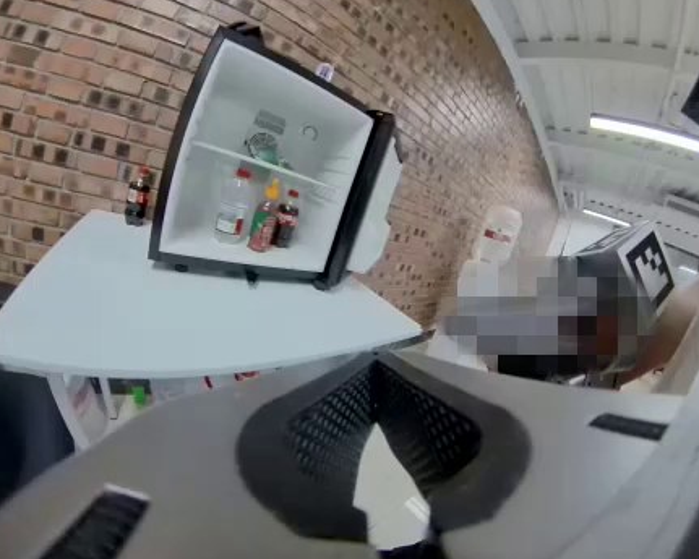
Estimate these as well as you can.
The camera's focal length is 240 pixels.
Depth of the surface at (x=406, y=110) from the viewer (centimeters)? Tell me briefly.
The camera sees the surface at (x=406, y=110) at a depth of 90.6 cm.
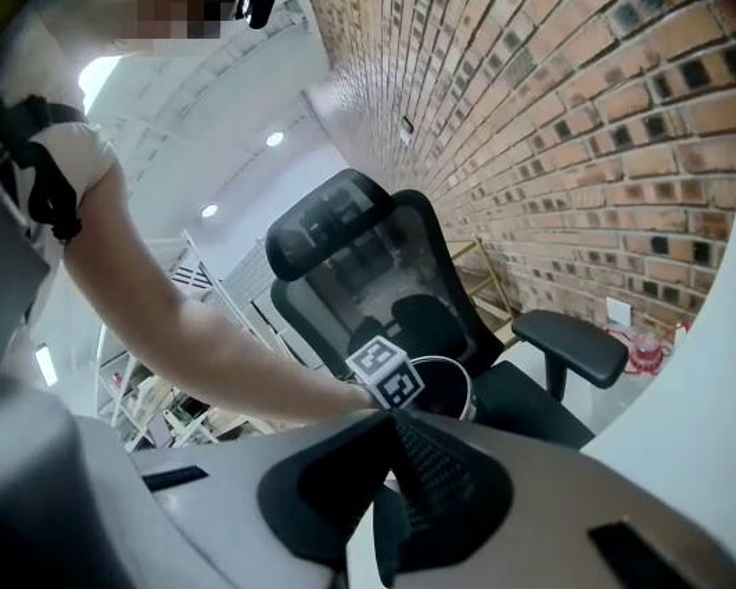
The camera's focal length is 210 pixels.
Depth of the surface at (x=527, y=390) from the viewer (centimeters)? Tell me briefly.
The camera sees the surface at (x=527, y=390) at a depth of 39.2 cm.
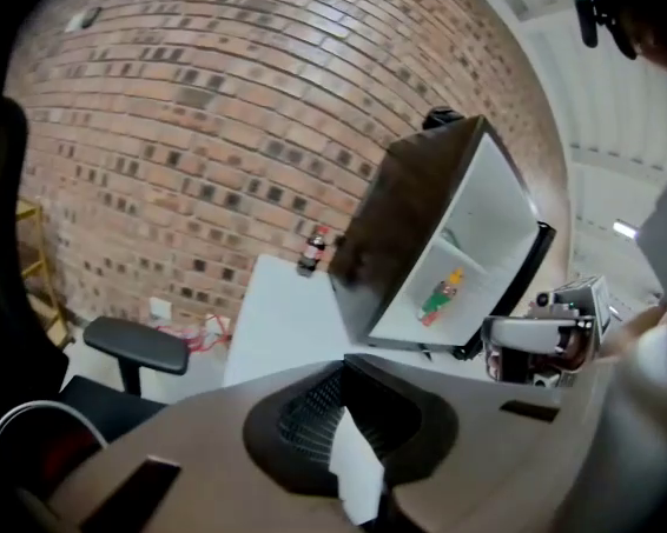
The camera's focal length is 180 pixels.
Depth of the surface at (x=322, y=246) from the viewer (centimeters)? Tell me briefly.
The camera sees the surface at (x=322, y=246) at a depth of 49.4 cm.
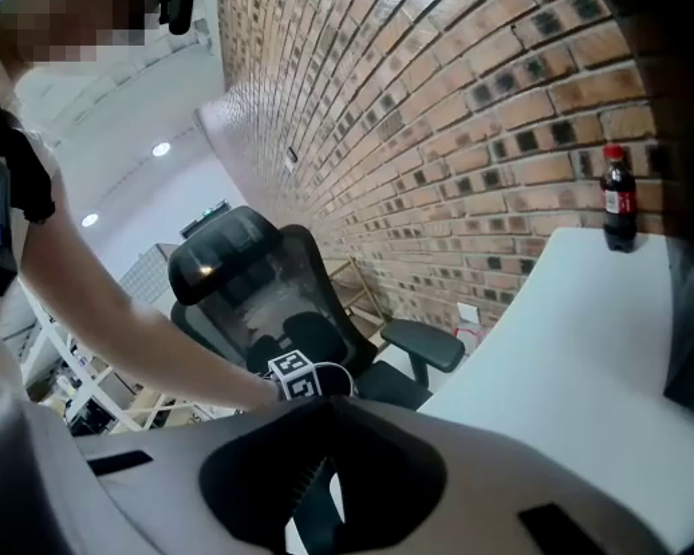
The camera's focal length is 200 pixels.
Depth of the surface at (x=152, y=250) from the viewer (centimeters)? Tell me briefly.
The camera sees the surface at (x=152, y=250) at a depth of 186.1 cm.
